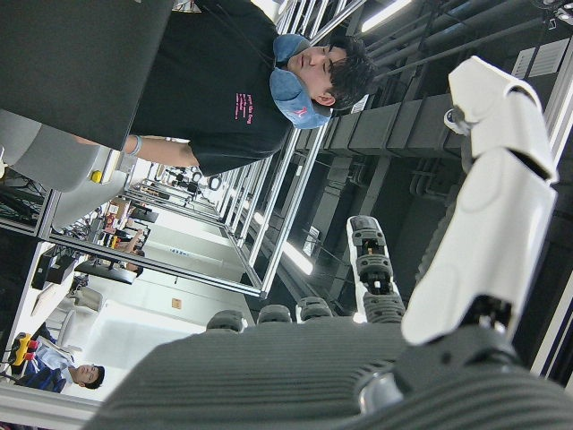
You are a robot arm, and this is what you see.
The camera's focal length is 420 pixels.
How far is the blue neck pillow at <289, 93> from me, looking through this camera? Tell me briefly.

The depth of the blue neck pillow at <289, 93> is 115.0 cm.

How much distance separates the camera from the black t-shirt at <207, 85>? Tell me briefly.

The distance between the lens and the black t-shirt at <207, 85> is 111.3 cm.

